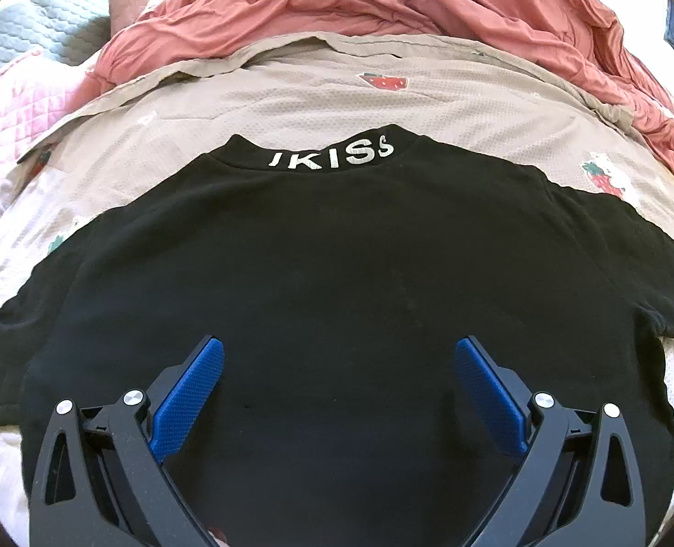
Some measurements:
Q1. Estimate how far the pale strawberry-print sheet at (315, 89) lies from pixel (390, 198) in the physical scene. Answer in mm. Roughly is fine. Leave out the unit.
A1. 185

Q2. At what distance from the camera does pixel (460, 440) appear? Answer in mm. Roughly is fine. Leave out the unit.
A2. 94

